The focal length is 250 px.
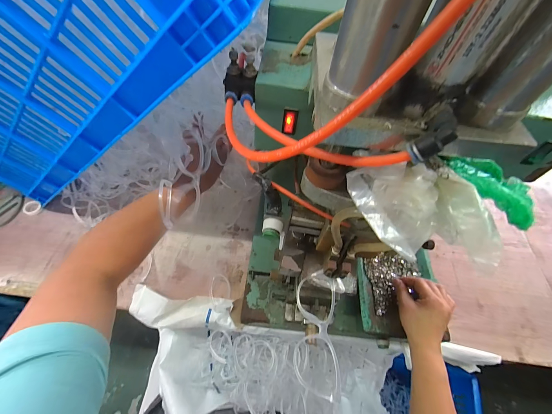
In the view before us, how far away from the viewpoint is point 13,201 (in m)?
0.572

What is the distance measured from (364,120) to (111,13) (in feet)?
0.714

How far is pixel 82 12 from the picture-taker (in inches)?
8.03

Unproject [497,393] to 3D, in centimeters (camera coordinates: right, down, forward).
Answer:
(100.4, 84.2, 112.0)

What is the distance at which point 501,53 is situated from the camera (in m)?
0.132

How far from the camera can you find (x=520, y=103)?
142mm

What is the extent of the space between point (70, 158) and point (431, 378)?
0.614m

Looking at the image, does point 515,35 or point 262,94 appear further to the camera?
point 262,94

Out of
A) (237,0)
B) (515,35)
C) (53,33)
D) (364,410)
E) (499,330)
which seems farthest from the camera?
(364,410)

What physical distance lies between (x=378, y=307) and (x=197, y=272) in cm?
35.9

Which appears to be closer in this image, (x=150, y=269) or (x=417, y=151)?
(x=417, y=151)

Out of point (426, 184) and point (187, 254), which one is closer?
point (426, 184)

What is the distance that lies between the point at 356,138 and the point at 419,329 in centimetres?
36.4

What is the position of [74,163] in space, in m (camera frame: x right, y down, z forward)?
(-0.304, -0.065, 0.374)

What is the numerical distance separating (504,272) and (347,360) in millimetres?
418

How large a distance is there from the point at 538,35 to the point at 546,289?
0.712 metres

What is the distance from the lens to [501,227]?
62.5 cm

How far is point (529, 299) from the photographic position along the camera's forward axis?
1.799 feet

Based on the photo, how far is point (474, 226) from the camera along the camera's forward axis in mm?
152

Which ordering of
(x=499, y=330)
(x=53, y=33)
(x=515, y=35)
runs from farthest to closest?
(x=499, y=330) > (x=53, y=33) > (x=515, y=35)

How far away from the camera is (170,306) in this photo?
1.502 ft

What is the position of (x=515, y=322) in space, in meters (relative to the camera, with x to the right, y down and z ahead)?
(0.498, 0.239, 0.515)

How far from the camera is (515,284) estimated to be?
22.00 inches
